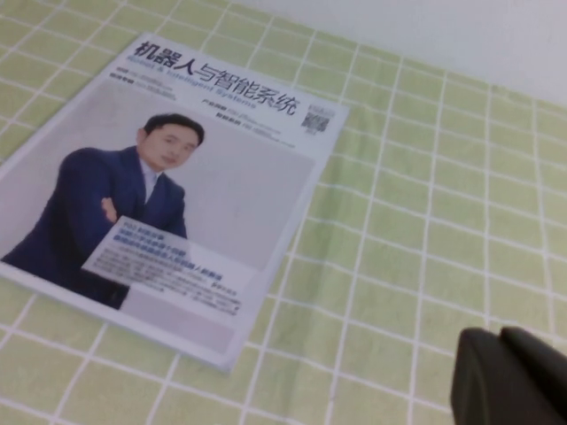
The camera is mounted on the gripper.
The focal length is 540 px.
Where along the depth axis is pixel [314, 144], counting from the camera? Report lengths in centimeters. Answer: 47.6 cm, roughly.
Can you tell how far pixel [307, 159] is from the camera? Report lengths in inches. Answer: I'd estimate 18.2 in.
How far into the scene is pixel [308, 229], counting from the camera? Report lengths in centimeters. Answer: Estimated at 41.4 cm.
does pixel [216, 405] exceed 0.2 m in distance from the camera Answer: Yes.
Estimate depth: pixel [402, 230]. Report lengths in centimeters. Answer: 42.9 cm.
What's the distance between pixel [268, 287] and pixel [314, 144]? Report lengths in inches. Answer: The distance is about 6.2 in.
